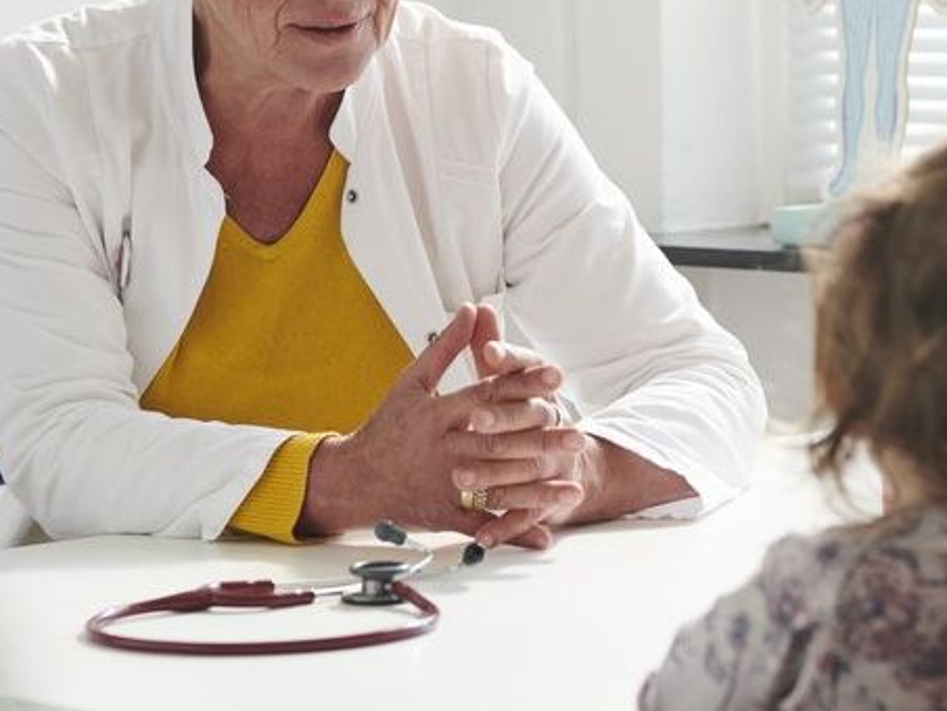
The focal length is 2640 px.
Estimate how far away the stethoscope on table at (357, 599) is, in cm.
180.8
